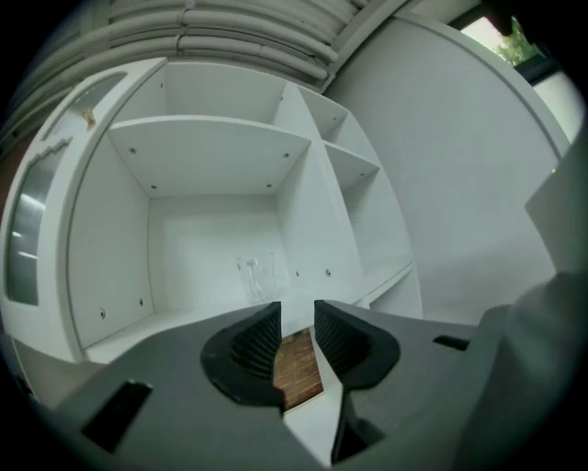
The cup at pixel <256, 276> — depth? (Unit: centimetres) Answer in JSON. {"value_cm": 36.5}
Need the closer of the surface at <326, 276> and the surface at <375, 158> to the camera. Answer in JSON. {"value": "surface at <326, 276>"}
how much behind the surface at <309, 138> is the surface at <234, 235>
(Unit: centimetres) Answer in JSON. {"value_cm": 11.9}
